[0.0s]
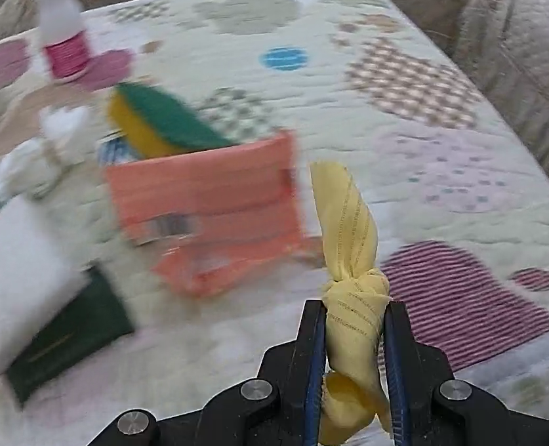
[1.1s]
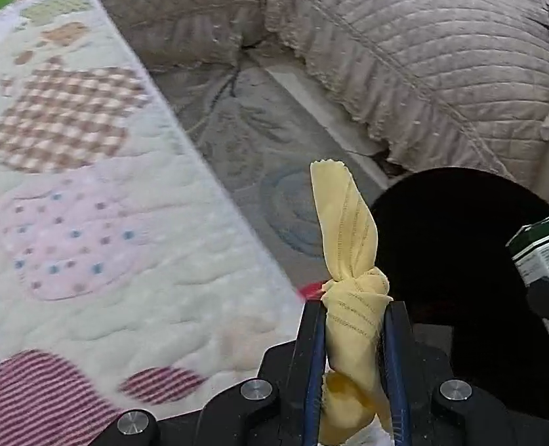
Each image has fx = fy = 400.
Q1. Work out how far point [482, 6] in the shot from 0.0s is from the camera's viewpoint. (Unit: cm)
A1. 92.0

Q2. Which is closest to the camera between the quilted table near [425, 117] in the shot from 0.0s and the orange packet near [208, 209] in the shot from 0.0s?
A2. orange packet

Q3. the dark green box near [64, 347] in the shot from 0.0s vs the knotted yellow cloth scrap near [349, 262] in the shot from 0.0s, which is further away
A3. dark green box

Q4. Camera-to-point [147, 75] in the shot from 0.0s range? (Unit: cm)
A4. 34.1

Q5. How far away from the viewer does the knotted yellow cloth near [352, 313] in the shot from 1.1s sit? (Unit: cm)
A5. 10.9

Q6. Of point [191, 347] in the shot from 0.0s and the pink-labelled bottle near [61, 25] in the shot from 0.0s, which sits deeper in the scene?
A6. pink-labelled bottle near [61, 25] in the shot from 0.0s

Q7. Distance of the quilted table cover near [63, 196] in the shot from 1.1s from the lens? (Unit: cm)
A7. 22.5

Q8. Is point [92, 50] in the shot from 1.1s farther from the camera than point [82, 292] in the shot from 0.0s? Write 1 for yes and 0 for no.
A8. 1

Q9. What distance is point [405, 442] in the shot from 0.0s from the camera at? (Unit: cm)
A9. 6.5

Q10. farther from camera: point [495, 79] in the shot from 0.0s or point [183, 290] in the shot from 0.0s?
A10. point [495, 79] in the shot from 0.0s

